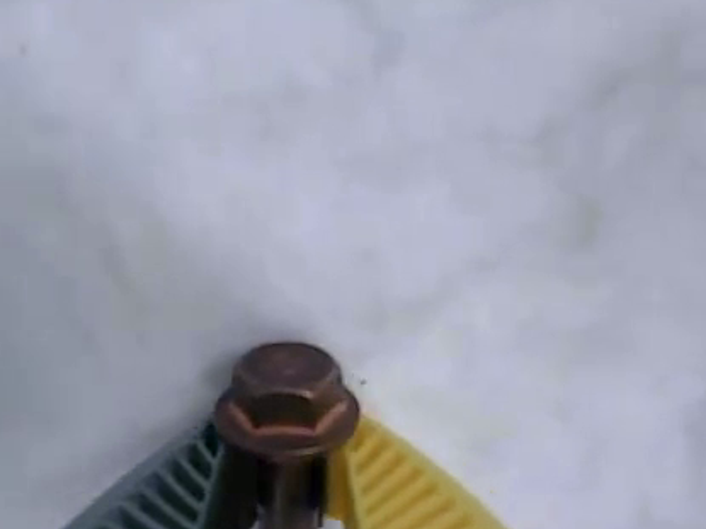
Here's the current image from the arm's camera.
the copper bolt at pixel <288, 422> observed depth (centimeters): 10.9
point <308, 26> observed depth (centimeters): 10.4
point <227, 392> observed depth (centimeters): 11.3
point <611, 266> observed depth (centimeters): 11.6
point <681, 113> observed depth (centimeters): 11.0
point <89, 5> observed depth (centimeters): 10.2
